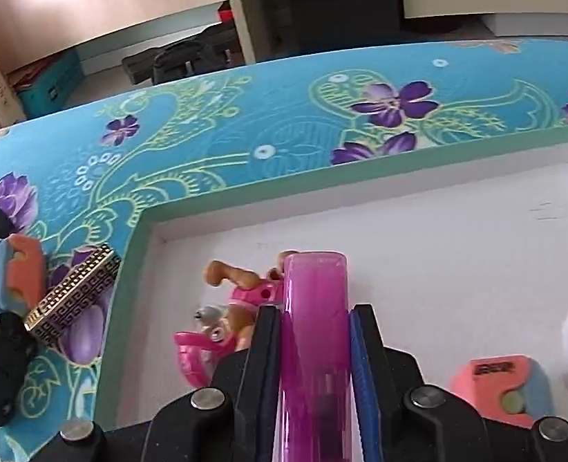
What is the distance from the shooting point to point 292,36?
1.35 m

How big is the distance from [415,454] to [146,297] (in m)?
0.20

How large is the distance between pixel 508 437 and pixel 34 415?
242 mm

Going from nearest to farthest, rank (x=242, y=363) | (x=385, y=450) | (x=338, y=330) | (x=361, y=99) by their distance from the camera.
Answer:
(x=385, y=450), (x=242, y=363), (x=338, y=330), (x=361, y=99)

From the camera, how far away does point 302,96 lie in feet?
1.11

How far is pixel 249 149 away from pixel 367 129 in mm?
89

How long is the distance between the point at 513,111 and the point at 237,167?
0.692 feet

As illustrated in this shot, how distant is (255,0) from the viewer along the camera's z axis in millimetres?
1025

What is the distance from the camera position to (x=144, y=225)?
25.1cm

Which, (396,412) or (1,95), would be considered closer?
(396,412)

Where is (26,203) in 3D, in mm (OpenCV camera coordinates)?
(-239, -22, 340)

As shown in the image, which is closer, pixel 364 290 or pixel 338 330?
pixel 338 330

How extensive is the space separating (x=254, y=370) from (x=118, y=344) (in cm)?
13.9

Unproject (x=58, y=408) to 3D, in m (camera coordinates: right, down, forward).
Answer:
(-0.130, 0.102, 0.203)

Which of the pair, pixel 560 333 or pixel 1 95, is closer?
pixel 560 333

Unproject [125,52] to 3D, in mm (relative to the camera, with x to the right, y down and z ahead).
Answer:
(-674, -733, 1574)

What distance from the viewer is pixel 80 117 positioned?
416mm

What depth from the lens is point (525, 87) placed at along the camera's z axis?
288 mm

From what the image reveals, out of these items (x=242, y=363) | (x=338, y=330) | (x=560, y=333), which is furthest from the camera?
(x=560, y=333)

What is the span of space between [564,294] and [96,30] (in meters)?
1.62

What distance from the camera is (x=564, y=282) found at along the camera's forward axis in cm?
18.3

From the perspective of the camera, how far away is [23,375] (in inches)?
8.78

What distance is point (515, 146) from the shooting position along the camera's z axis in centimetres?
22.7
